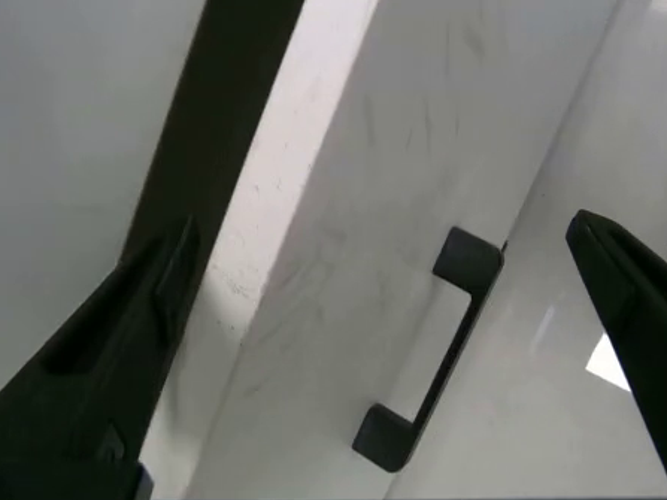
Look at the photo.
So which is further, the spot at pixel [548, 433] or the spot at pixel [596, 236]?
spot at pixel [548, 433]
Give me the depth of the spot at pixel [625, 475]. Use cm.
51.4
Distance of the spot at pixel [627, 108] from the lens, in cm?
54.2
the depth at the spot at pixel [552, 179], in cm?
57.2
